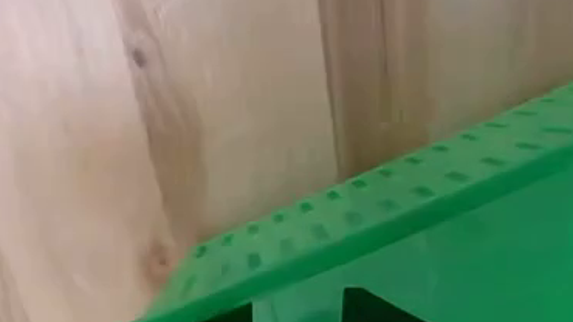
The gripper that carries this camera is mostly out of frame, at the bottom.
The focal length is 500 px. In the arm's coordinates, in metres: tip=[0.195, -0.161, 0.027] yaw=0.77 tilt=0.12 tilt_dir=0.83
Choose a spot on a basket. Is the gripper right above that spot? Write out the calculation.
Basket: at (479, 243)
Spot straight below the gripper: (272, 259)
Gap right in the picture ≈ 0.060 m
Gap up in the picture ≈ 0.003 m
Picture right, in the arm's axes = (cos(yaw), sin(yaw)) = (cos(0.77), sin(0.77)) = (0.718, 0.696)
Picture up, in the arm's axes = (-sin(yaw), cos(yaw)) = (-0.696, 0.718)
Move = gap right × picture right + gap up × picture up = 0.060 × (0.718, 0.696) + 0.003 × (-0.696, 0.718) = (0.041, 0.044) m
New position = tip + move = (0.195, -0.161) + (0.041, 0.044) = (0.236, -0.117) m
Length of the move = √(0.041² + 0.044²) = 0.060 m
Lined up (within 0.02 m)? 0.060 ≥ 0.02, so no
